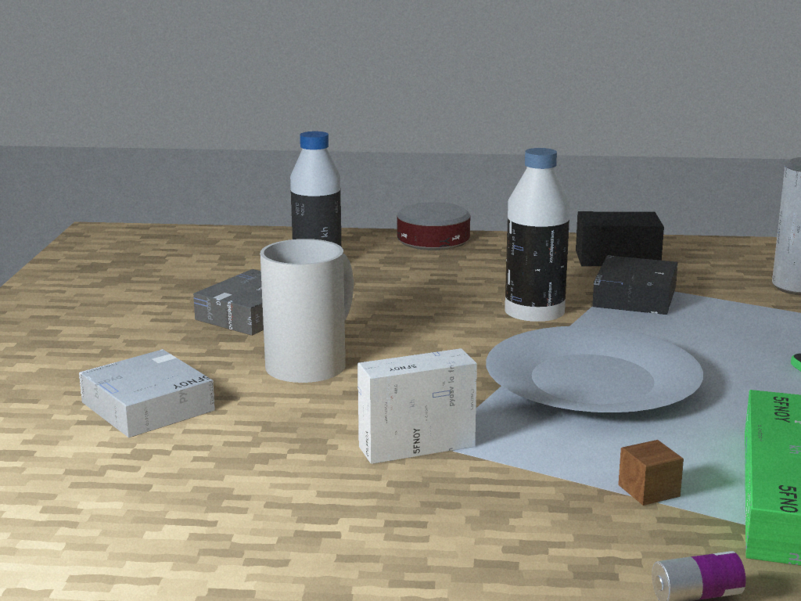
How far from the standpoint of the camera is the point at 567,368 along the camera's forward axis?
1060 millimetres

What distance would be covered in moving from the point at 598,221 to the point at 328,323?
16.45 inches

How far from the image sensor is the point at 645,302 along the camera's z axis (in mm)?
1193

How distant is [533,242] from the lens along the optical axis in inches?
45.23

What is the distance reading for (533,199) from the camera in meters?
1.14

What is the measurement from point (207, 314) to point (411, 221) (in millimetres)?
306

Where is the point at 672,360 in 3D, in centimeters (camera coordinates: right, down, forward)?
(23.6, 5.2, 105.6)

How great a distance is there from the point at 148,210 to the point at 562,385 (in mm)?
3925

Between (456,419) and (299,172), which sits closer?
(456,419)

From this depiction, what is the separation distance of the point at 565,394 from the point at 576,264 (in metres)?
0.35

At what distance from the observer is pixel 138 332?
3.780ft

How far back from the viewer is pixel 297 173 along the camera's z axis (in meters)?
1.28

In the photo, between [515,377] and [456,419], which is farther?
[515,377]

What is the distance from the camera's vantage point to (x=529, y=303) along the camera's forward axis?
1.17 meters

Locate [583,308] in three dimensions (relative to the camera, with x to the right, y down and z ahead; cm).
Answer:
(18.2, 0.8, 120.9)

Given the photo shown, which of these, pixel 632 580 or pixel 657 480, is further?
pixel 657 480

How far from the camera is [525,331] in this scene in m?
1.15

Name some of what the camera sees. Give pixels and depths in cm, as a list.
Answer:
- mug (305, 308): 102.0 cm
